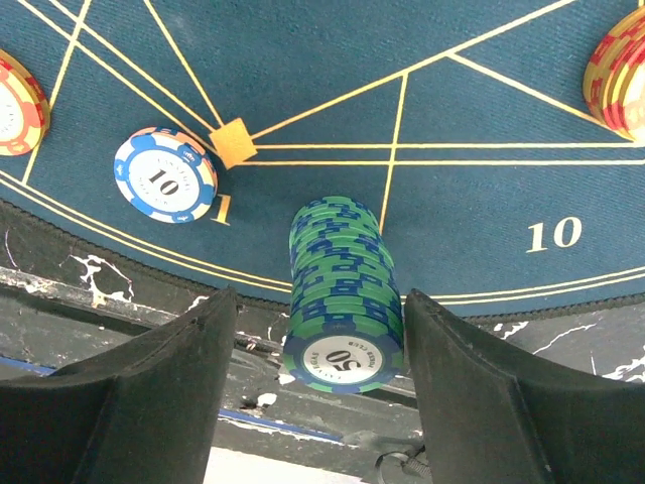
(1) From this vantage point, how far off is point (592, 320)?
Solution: 21.4 cm
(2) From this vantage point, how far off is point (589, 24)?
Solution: 12.5 cm
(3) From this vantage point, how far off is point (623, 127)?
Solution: 12.5 cm
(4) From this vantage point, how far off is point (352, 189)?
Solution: 16.7 cm
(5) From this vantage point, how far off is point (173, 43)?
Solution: 13.5 cm
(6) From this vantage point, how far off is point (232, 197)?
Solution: 17.3 cm
